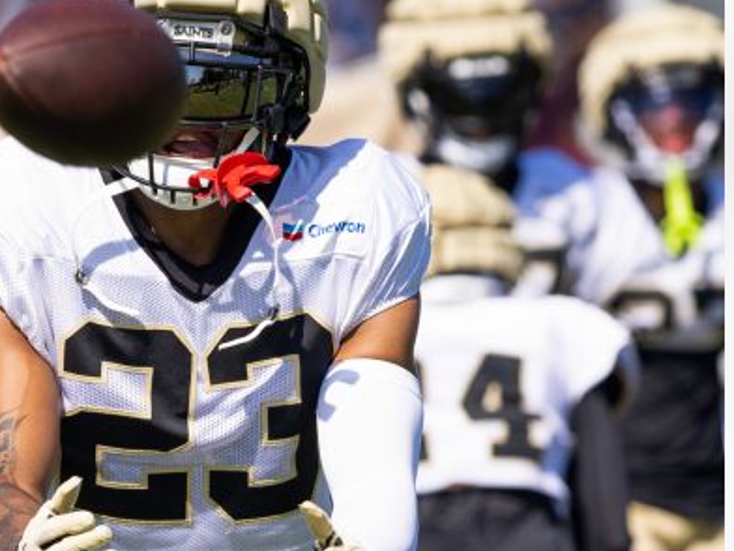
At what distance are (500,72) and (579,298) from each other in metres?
0.68

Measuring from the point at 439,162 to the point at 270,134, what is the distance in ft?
17.1

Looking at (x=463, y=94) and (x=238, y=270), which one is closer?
(x=238, y=270)

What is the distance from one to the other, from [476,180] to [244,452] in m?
4.51

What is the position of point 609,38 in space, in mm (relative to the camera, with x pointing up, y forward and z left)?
(589, 14566, -603)

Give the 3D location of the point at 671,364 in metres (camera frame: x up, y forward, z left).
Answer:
(-0.22, 14.45, -0.75)

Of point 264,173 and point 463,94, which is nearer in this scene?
point 264,173

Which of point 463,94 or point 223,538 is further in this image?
point 463,94

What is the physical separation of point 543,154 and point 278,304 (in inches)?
231

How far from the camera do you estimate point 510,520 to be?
1192cm

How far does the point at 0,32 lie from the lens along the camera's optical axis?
23.3 feet

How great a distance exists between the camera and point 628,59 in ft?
47.3

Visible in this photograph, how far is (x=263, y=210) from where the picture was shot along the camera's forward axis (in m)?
7.85

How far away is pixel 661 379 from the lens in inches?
571

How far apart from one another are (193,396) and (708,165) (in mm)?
6562

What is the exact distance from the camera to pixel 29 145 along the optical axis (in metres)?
7.15

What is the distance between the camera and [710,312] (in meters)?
14.2

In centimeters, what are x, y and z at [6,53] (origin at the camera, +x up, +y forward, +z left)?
(27, 708, 44)

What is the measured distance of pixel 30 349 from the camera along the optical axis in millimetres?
7794

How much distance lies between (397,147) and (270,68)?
5.62m

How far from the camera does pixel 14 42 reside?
7116mm
